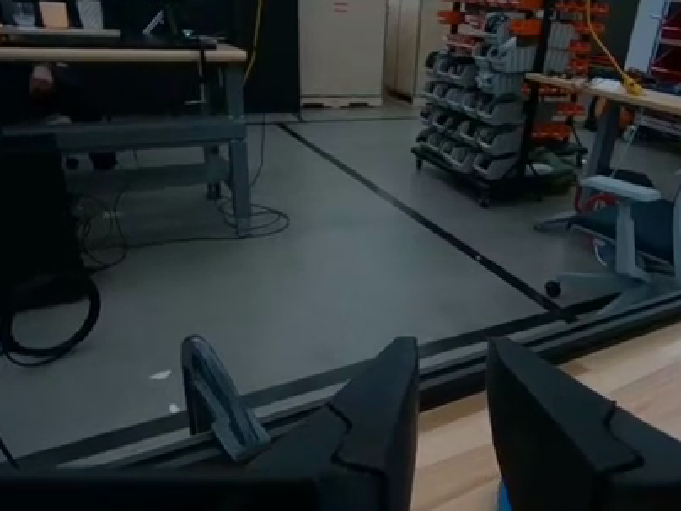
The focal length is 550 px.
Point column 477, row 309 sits 205cm from the camera.
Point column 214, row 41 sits 252cm from the camera.
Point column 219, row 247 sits 256cm from the camera.
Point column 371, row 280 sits 227cm from the camera.
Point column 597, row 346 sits 41cm from the camera.
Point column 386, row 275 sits 229cm from the camera.
